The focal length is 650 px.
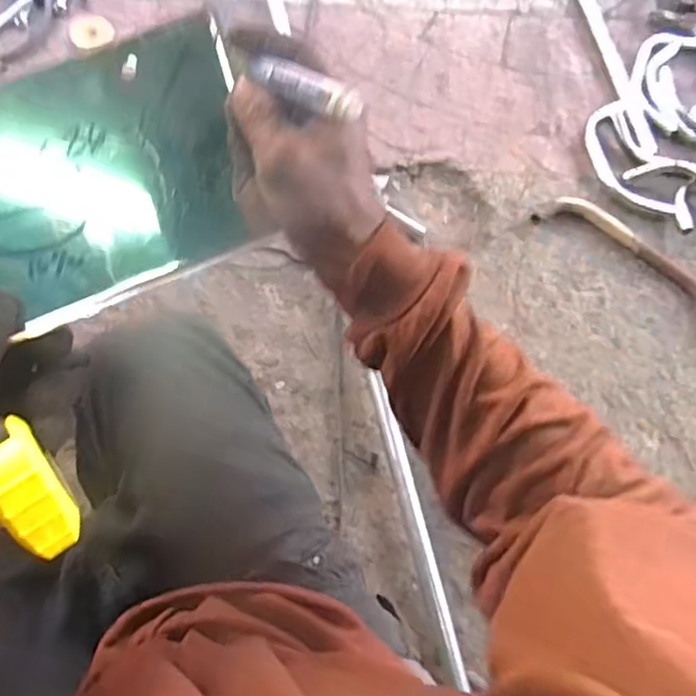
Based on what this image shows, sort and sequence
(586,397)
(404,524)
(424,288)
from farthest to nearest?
1. (586,397)
2. (404,524)
3. (424,288)

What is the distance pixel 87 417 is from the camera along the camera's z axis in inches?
20.65

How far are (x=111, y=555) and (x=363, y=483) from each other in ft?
1.453

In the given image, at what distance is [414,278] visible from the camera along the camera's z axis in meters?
0.354

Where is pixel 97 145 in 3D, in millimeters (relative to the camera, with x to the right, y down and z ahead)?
(-145, -117, 342)

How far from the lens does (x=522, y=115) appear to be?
117.9cm

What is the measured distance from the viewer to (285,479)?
0.510 m

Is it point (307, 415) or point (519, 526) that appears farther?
point (307, 415)

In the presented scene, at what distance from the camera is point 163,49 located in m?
0.350

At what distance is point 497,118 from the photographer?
116.6 cm

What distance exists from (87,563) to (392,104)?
0.889 m

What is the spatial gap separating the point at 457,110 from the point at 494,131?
7.2 centimetres

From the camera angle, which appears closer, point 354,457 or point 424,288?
point 424,288

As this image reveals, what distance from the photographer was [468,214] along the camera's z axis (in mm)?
1088

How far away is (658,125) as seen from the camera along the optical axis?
1.204m

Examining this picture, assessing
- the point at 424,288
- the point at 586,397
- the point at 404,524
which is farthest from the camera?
the point at 586,397

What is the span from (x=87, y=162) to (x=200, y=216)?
7.4 cm

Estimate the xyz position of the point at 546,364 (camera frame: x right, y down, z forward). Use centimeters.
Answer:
(26.7, 1.9, 101.9)

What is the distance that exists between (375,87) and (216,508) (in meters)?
0.845

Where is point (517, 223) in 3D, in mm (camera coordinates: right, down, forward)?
(249, -201, 1088)

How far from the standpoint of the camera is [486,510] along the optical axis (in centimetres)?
39.0

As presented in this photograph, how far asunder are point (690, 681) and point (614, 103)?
1.169m

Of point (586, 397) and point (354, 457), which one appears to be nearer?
point (354, 457)
